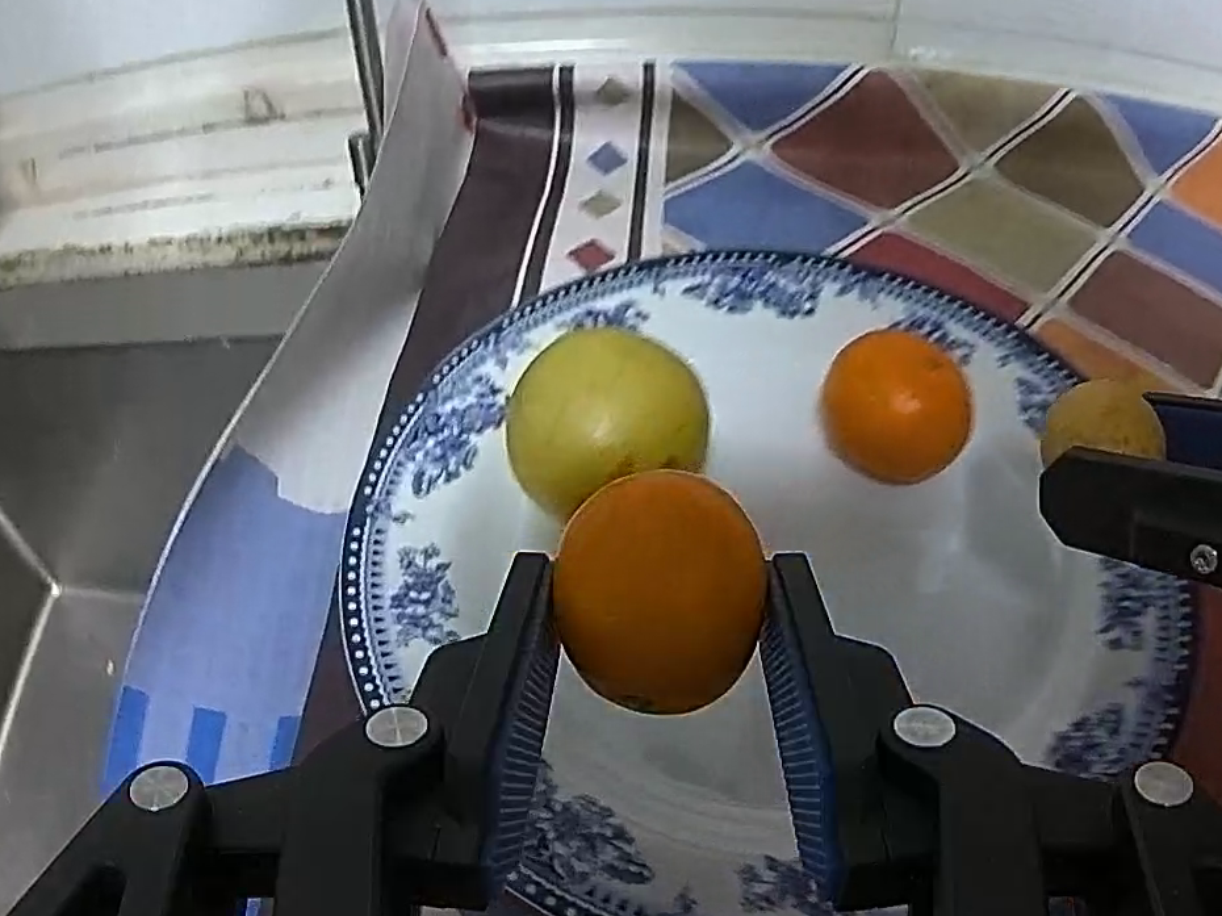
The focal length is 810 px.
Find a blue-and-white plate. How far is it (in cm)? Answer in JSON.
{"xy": [664, 850], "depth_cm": 13.5}
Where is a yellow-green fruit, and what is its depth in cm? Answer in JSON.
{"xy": [605, 406], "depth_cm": 17.6}
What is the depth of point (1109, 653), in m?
0.16
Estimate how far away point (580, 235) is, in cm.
30.6
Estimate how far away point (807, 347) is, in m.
0.25
